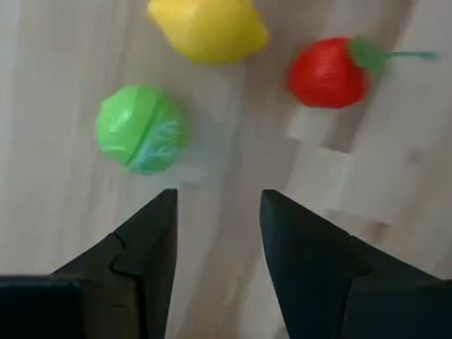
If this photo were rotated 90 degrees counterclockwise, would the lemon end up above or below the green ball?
above
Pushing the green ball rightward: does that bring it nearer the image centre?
yes
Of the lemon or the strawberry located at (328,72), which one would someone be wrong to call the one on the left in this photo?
the strawberry
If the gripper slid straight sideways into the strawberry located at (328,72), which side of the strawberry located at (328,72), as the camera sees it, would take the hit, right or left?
left
